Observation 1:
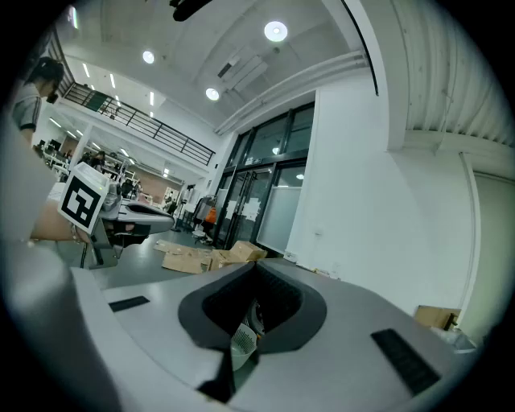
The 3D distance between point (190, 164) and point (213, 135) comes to 1.73 m.
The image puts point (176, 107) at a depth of 3.56 m.
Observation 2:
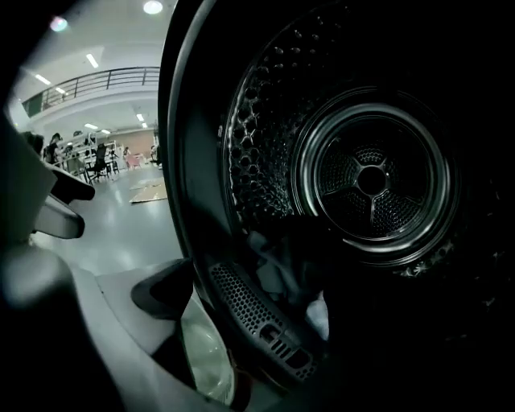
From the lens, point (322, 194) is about 0.44 m away.
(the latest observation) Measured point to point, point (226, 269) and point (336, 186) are 0.44 m apart.
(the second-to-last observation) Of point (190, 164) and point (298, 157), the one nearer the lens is point (298, 157).
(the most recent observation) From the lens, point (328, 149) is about 0.38 m away.
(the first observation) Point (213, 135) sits 4.82 m from the camera.
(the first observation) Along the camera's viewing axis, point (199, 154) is 4.49 m out.
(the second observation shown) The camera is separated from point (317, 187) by 0.45 m.
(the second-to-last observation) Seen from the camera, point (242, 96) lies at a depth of 3.41 m.
